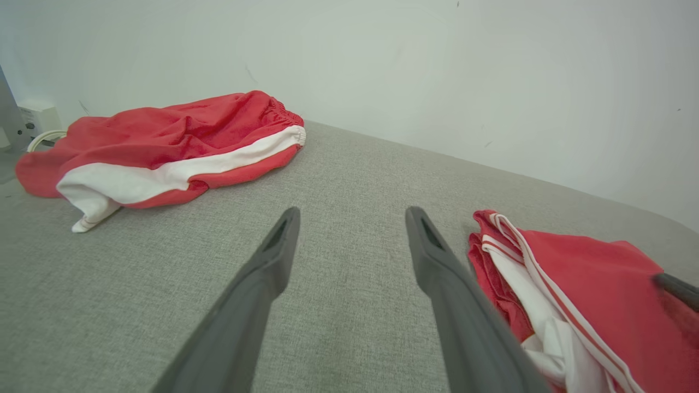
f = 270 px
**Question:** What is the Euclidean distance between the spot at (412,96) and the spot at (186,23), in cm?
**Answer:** About 49 cm, straight-line.

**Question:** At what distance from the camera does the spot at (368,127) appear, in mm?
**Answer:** It's 604 mm away.

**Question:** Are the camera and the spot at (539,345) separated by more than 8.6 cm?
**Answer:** Yes

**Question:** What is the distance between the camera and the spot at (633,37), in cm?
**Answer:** I'd estimate 47 cm.

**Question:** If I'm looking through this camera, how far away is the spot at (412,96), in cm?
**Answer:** About 56 cm from the camera.

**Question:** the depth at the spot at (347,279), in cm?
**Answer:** It's about 19 cm away.

